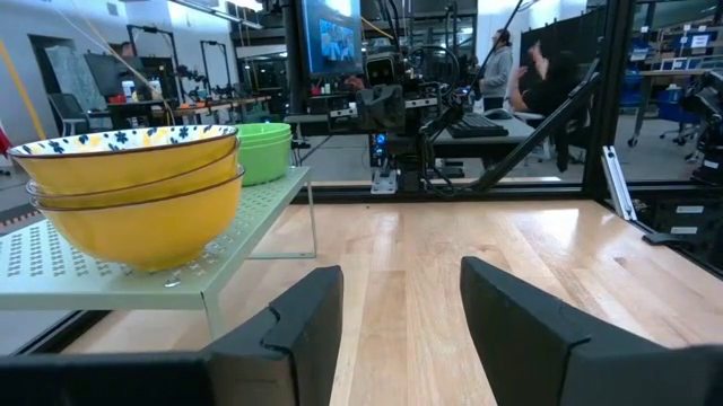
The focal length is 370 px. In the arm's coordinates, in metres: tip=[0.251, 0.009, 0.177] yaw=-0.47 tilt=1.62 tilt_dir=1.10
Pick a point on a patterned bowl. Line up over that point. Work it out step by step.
Patterned bowl: at (114, 159)
Spot straight below the gripper: below the picture
Offset right in the picture ≈ -0.132 m
Offset up in the picture ≈ 0.078 m
Picture right, in the arm's axes = (cos(yaw), sin(yaw)) = (cos(-0.47), sin(-0.47)) = (0.892, -0.453)
Picture up, in the arm's axes = (-sin(yaw), cos(yaw)) = (0.453, 0.892)
Move = offset right · picture right + offset up · picture up = -0.132 · (0.892, -0.453) + 0.078 · (0.453, 0.892) = (-0.082, 0.129) m
Target = tip + move = (0.251, 0.009) + (-0.082, 0.129) = (0.169, 0.138) m
Length of the move = √((-0.082)² + 0.129²) = 0.153 m
Lined up before the move (within 0.02 m)? 0.153 ≥ 0.02, so no
